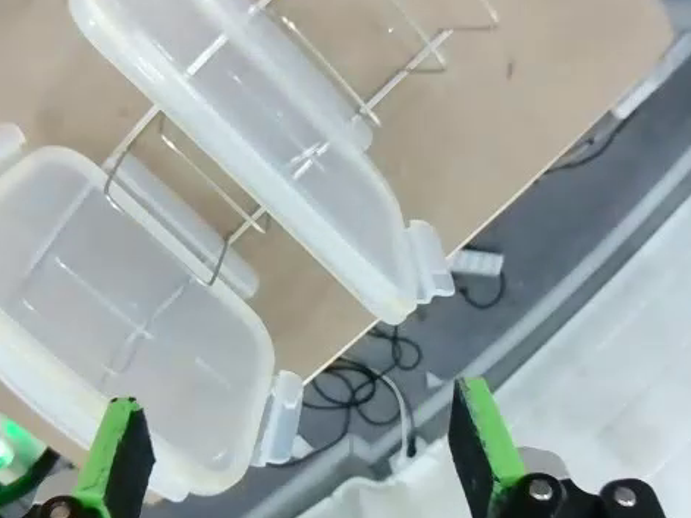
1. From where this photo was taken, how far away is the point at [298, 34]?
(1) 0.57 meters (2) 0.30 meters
2
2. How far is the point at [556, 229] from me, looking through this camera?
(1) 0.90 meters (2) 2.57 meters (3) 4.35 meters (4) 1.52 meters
4
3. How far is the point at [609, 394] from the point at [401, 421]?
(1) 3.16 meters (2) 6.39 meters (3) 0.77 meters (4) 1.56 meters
3
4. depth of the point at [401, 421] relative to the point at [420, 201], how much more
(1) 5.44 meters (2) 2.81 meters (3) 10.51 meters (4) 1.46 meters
4
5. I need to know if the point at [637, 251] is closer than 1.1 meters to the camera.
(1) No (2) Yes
1
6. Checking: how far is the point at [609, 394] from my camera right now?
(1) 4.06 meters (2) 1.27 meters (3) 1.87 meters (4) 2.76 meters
2
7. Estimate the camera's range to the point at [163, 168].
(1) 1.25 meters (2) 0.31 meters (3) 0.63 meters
2
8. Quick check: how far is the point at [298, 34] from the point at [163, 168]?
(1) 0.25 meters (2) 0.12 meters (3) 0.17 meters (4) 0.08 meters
2
